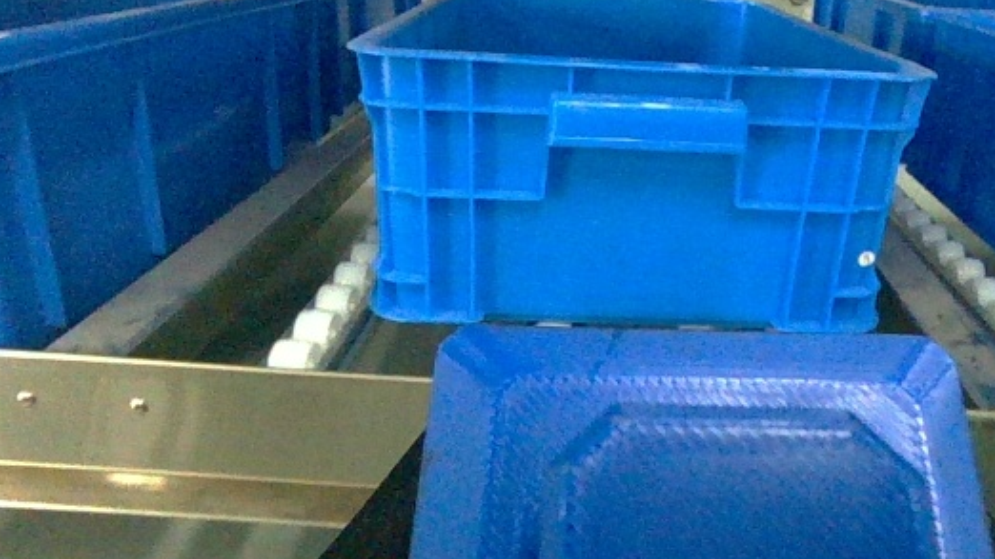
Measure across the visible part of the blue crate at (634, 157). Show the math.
Actual size ≈ 28.9 cm
Edges: (377, 151), (897, 164)
Size in the image = sqrt((897 - 377)^2 + (164 - 151)^2) = 520 px
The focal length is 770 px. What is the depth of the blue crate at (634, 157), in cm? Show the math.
Distance = focal length * actual size / size in the image = 770 * 28.9 / 520 = 42.8 cm
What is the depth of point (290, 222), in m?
0.576
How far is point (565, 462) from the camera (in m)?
0.065
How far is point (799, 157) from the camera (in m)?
0.422
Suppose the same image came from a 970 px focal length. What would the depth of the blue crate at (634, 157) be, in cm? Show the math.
Distance = focal length * actual size / size in the image = 970 * 28.9 / 520 = 53.9 cm
